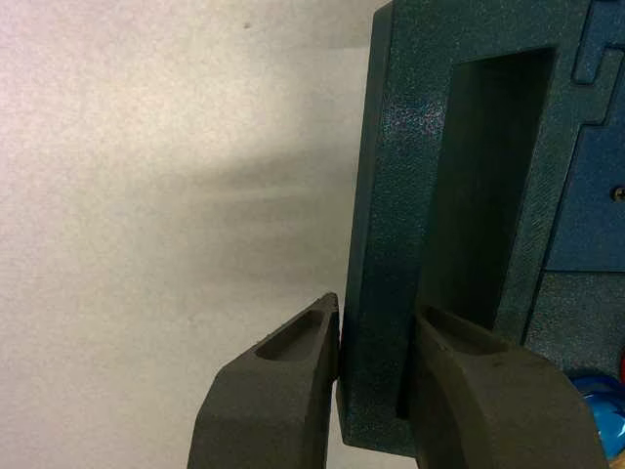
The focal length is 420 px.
Q: Compute the depth of point x=15, y=390 in camera coordinates. Answer in millimetres. Answer in a sentence.
A: From where the picture was taken, point x=15, y=390 is about 205 millimetres away.
Q: Camera-to-point x=7, y=272 range in millimetres? Tell me briefly.
A: Along the camera's viewing axis, point x=7, y=272 is 180 millimetres out.
Q: Depth reading at point x=67, y=94 in millimetres? Tell me briefly.
A: Point x=67, y=94 is at a depth of 154 millimetres.
Q: Determine whether point x=245, y=283 or point x=350, y=99 is closer to the camera. Answer in a sentence.
A: Measured from the camera, the closer of point x=245, y=283 and point x=350, y=99 is point x=350, y=99.
Q: What depth would a depth sensor at the camera report for point x=250, y=230 in millimetres? Tell me briefly.
A: The camera's distance to point x=250, y=230 comes out to 179 millimetres.
Q: Point x=85, y=233 is how far from point x=15, y=390 in millimetres? Answer in a sentence.
A: The direct distance between point x=15, y=390 and point x=85, y=233 works out to 93 millimetres.
Q: Estimate the distance from the camera to point x=85, y=233. Answer in millimetres. Tell me briefly.
A: The picture puts point x=85, y=233 at a depth of 175 millimetres.
